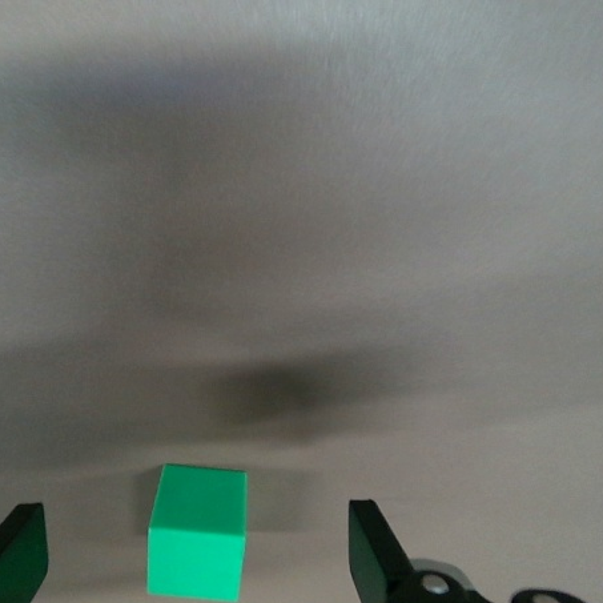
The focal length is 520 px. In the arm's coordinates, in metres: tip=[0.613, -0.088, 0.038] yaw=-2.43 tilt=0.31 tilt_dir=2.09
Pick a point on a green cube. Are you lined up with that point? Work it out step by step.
Green cube: at (197, 526)
Spot straight below the gripper: (212, 413)
Gap right in the image ≈ -0.004 m
Gap up in the image ≈ -0.031 m
Image right, in the arm's axes = (cos(yaw), sin(yaw)) = (cos(-2.43), sin(-2.43)) = (-0.757, -0.653)
Image up, in the arm's axes = (-sin(yaw), cos(yaw)) = (0.653, -0.757)
Move = gap right * image right + gap up * image up = -0.004 * (-0.757, -0.653) + (-0.031) * (0.653, -0.757) = (-0.017, 0.026) m
New position = tip + move = (0.613, -0.088) + (-0.017, 0.026) = (0.596, -0.062) m
Distance to move = sqrt((-0.017)^2 + 0.026^2) = 0.031 m
Lined up (within 0.02 m)? 0.031 >= 0.02, so no
